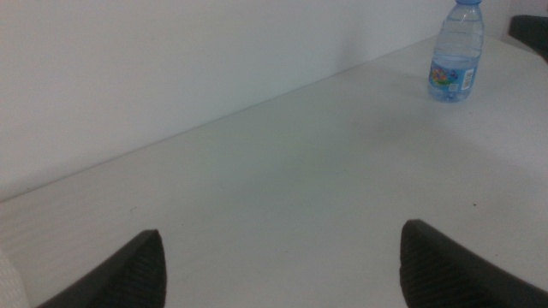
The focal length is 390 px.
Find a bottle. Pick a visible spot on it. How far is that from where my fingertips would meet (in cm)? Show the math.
Where the fingertips would meet: pixel (287, 254), depth ≈ 11.9 cm
Bottle: pixel (459, 43), depth ≈ 53.8 cm
Forward = object depth - fingertip depth = 53.8 - 11.9 = 41.9 cm
Right of the fingertips ≈ 25.2 cm
Down from the fingertips ≈ -18.4 cm
Distance = √(forward² + right² + down²) = √(41.9² + 25.2² + (-18.4)²) = 52.2 cm
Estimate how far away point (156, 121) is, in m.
0.582
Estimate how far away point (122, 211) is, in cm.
49.1
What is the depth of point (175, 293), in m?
0.394
